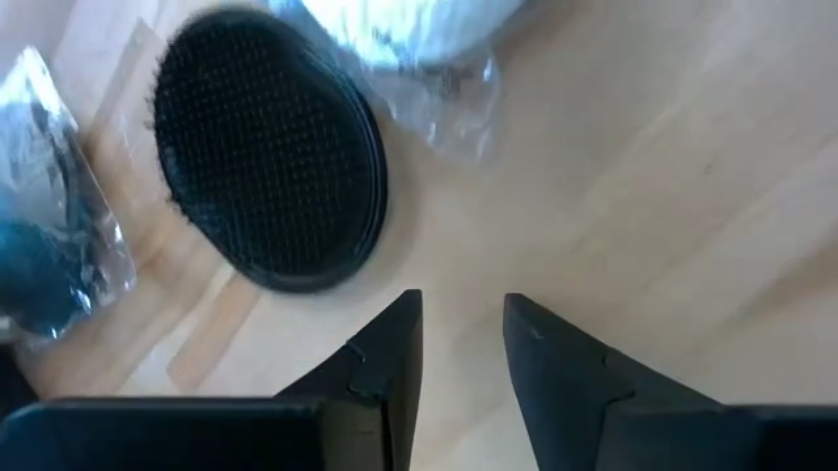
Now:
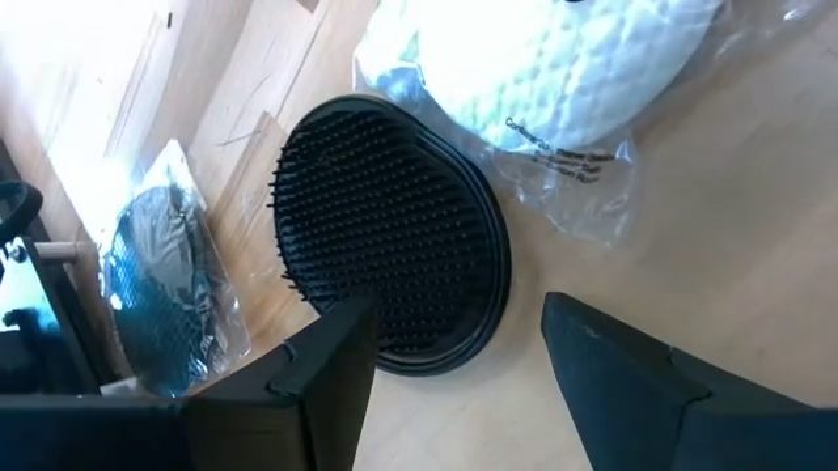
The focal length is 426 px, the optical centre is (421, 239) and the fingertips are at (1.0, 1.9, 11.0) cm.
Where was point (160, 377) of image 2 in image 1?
[37, 314]
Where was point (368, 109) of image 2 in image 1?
[247, 19]
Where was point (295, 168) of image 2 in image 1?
[174, 82]
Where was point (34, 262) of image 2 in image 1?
out of view
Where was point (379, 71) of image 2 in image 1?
out of view
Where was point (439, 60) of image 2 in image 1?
out of view
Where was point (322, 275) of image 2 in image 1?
[208, 198]
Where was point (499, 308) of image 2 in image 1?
[376, 225]
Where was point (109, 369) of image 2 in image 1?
out of view
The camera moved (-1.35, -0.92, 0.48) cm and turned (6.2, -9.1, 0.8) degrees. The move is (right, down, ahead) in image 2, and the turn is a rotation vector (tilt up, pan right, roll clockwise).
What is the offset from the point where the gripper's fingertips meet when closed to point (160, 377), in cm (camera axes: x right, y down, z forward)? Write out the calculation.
In image 1: (37, 314)
Lens distortion: small
Without the rotation = (37, 314) rotated by (-6.2, 9.1, -0.8) degrees = (139, 355)
Disparity in y = 355 - 377 = -22 px
Pixels from centre = 355 - 239 = 116 px
Depth = (focal length * move down - pixels from centre * move ahead) / disparity = (426 * (-0.92) - 116 * 0.48) / (-22) = (-391.92 - 55.68) / (-22) = -447.6 / (-22) = 20.3 cm
Right of the camera ≈ -12.6 cm
Down from the camera ≈ 6.7 cm
Offset = (right, down, depth) - fingertips = (-12.6, 6.7, 20.3) - (1.0, 1.9, 11.0) = (-13.6, 4.8, 9.3) cm
Between the fingers? no
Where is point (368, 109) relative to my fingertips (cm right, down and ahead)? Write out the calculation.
In image 1: (247, 19)
Lens distortion: small
Without the rotation = (247, 19) rotated by (-6.2, 9.1, -0.8) degrees = (325, 85)
Disparity in x = 325 - 368 = -43 px
Pixels from centre = 325 - 421 = -96 px
Depth = (focal length * move right - pixels from centre * move ahead) / disparity = (426 * (-1.35) - (-96) * 0.48) / (-43) = (-575.1 - (-46.08)) / (-43) = -529.02 / (-43) = 12.3 cm
Right of the camera = (x - centre x) * depth / focal length = (368 - 421) * 12.3 / 426 = -1.5 cm
Down from the camera = (y - centre y) * depth / focal length = (109 - 239) * 12.3 / 426 = -3.8 cm
Offset = (right, down, depth) - fingertips = (-1.5, -3.8, 12.3) - (1.0, 1.9, 11.0) = (-2.5, -5.7, 1.3) cm
Between the fingers? no
